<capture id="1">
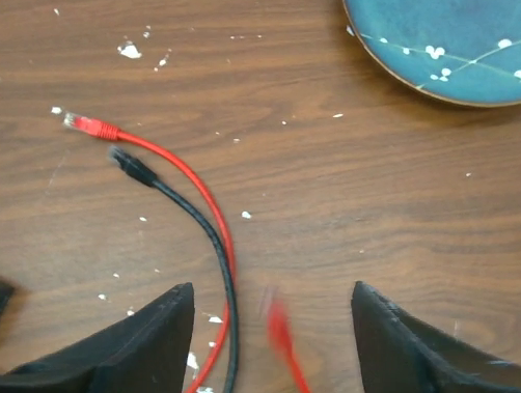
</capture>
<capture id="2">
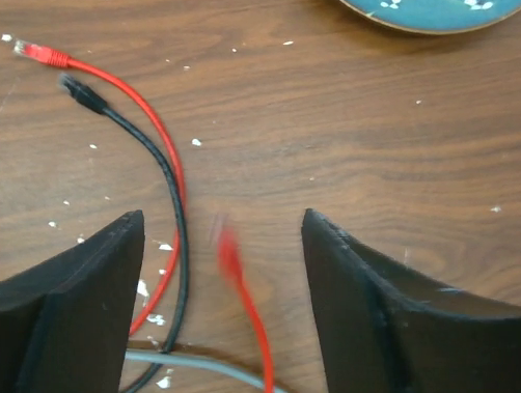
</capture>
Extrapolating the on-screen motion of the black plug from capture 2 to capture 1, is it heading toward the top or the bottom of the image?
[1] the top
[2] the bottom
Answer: [2]
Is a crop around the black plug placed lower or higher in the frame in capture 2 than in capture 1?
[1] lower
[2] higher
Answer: [2]
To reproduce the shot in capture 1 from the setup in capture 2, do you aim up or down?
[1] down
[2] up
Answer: [2]
